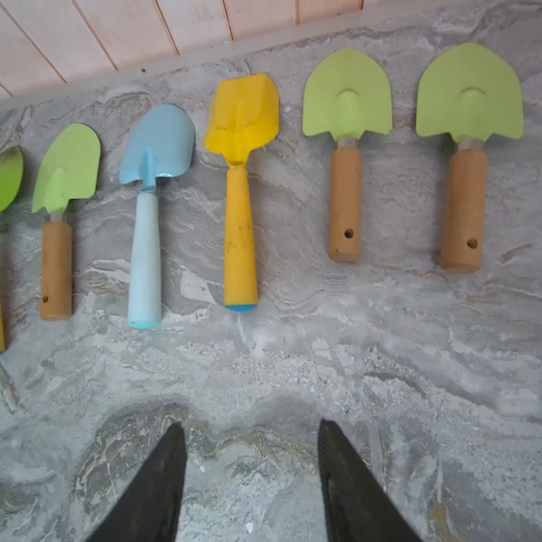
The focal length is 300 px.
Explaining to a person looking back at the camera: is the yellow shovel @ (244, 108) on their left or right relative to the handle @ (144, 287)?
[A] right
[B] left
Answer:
[B] left
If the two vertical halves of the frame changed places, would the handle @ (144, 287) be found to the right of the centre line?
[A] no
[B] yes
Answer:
[B] yes
